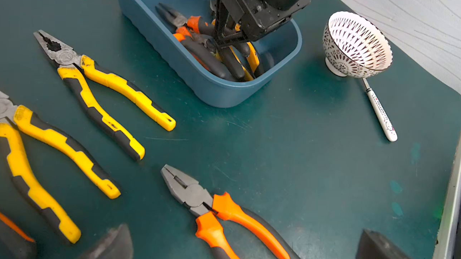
Query: For the white patterned bowl seen at x=357, y=49, the stationary target, which direction must the pliers seen at x=207, y=207 be moved horizontally in the image?
Options: left | right
Result: right
Query: In image coordinates, must the white patterned bowl seen at x=357, y=49 move up or down to reach the pliers seen at x=207, y=207?
Options: up | down
Result: down
Query: Using the pliers seen at x=207, y=207 as the baseline, is the white patterned bowl seen at x=357, y=49 closer to the camera or farther from it?
Options: farther | closer
Result: farther
